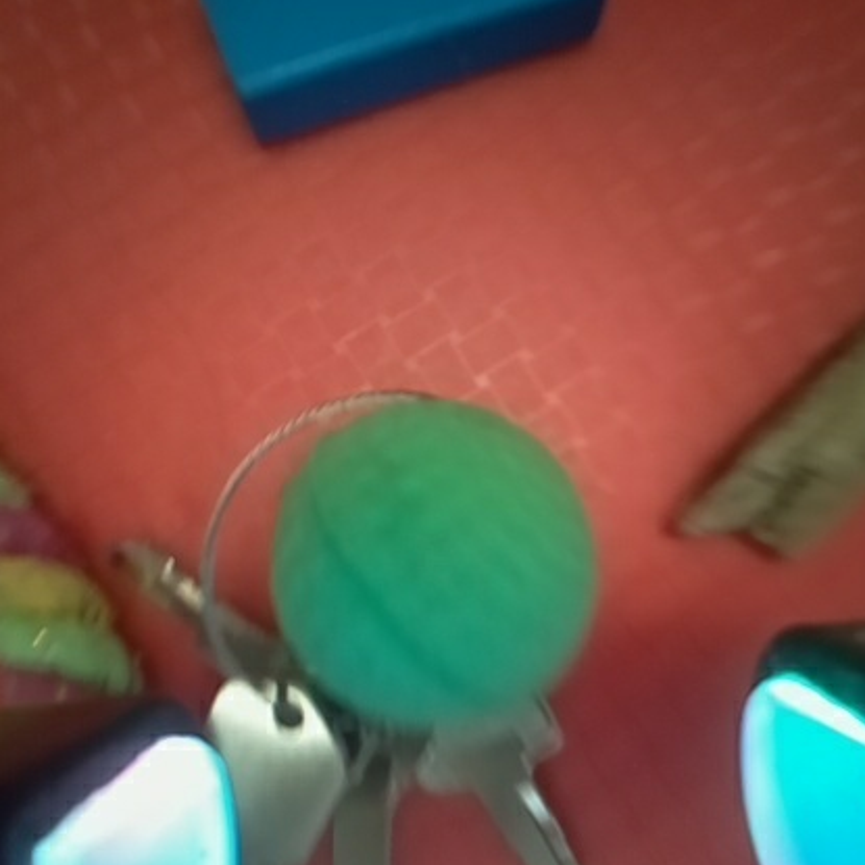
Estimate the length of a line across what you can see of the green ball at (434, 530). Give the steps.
Physical size ≈ 3.8 cm
Endpoints: (434, 401), (434, 724)
Apparent size = 724 - 401 = 323 px
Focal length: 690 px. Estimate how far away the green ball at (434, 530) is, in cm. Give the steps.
Depth = focal length × physical size / apparent size = 690 × 3.8 / 323 = 8.1 cm
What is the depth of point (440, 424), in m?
0.082
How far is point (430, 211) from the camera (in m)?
0.109
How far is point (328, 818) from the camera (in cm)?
10.2
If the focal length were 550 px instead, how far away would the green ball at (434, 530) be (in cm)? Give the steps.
Depth = focal length × physical size / apparent size = 550 × 3.8 / 323 = 6.5 cm
